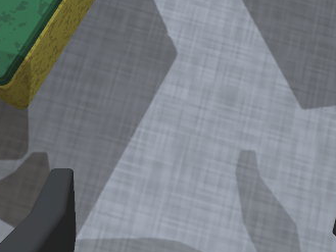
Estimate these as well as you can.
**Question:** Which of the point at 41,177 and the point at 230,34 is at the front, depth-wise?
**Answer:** the point at 41,177

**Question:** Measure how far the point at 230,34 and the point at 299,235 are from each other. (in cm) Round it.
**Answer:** 9 cm

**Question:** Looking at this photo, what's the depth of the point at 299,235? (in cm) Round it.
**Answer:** 16 cm

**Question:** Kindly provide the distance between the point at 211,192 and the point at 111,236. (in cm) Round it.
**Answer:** 5 cm

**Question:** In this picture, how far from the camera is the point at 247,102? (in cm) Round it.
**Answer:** 17 cm

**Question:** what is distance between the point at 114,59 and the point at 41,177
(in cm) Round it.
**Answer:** 6 cm

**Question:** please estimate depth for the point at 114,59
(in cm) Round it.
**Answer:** 17 cm

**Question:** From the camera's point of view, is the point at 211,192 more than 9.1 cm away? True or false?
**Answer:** true

